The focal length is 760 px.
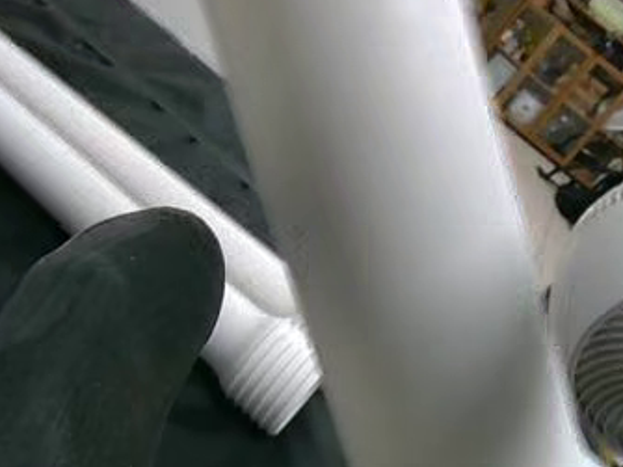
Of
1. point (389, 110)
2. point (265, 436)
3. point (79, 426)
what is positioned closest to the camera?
point (79, 426)

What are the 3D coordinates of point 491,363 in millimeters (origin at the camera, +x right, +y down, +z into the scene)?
(22, 16, 92)

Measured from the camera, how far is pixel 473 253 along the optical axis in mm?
90

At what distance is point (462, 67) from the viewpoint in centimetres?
8.9

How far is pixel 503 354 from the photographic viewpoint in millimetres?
93

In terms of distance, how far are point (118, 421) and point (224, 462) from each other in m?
0.28

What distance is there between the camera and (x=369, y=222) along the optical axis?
0.09 m

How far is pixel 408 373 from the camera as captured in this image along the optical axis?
0.09 meters

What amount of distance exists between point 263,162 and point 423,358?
3.1cm

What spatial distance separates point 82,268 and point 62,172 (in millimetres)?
324

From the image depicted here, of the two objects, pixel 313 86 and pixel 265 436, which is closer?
pixel 313 86

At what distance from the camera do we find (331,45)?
84mm

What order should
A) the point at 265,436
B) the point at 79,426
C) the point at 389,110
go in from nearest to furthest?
the point at 79,426 → the point at 389,110 → the point at 265,436

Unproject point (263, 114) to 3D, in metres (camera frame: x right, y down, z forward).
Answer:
(-0.006, -0.014, 0.090)

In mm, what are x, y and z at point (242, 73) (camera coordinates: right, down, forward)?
(-8, -19, 91)

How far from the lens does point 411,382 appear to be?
0.09m

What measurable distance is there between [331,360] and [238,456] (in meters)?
0.26

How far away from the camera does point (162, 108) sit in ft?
1.79

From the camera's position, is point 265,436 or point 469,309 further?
point 265,436

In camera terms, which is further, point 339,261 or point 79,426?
point 339,261

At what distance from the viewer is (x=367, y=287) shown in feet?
0.30

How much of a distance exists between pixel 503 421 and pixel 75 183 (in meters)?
0.32
